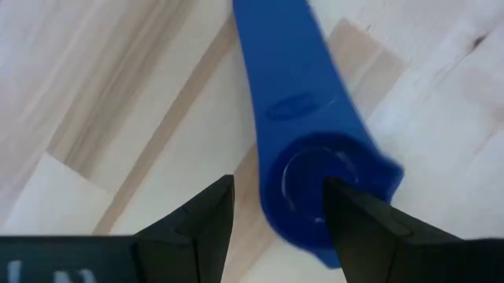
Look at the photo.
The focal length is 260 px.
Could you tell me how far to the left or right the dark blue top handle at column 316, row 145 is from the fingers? 0.7 in right
